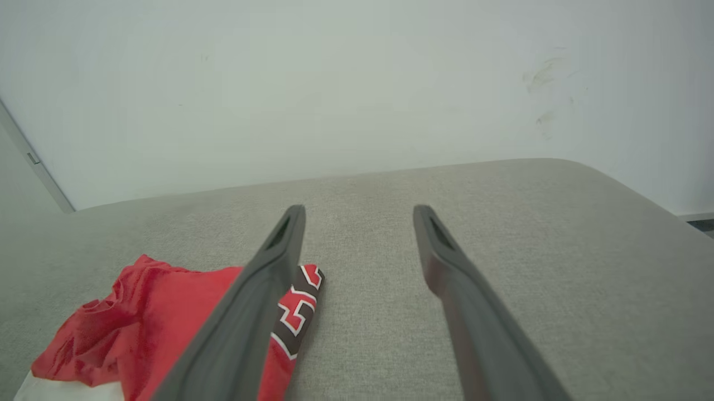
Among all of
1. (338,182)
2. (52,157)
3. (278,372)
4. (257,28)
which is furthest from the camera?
(52,157)

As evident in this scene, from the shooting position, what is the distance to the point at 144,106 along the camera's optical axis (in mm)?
694

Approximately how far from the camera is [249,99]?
2.147 feet

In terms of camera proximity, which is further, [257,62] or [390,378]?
[257,62]

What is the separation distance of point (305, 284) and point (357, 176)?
0.955ft

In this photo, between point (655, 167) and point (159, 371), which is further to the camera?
point (655, 167)

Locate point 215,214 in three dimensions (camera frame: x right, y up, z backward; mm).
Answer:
(-221, -26, -429)

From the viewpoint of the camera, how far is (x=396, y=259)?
281mm

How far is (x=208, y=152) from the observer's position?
2.402 feet

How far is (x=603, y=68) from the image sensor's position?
54.5 cm

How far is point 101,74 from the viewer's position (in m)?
0.666

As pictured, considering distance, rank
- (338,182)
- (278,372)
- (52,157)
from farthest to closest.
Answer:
(52,157) → (338,182) → (278,372)

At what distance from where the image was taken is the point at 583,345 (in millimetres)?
189

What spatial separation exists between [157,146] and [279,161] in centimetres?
35.2

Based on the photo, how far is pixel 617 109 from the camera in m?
0.576

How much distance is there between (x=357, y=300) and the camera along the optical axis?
245 mm

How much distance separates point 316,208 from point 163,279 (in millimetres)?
198

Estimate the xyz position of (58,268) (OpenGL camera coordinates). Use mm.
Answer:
(-411, -98, -357)

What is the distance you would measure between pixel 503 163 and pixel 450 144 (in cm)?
18.7

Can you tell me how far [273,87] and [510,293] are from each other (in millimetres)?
621

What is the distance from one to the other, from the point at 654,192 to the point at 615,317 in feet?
2.382

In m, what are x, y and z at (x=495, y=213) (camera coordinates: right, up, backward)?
(0.173, -0.019, -0.334)

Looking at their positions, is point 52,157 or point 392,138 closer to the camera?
point 392,138
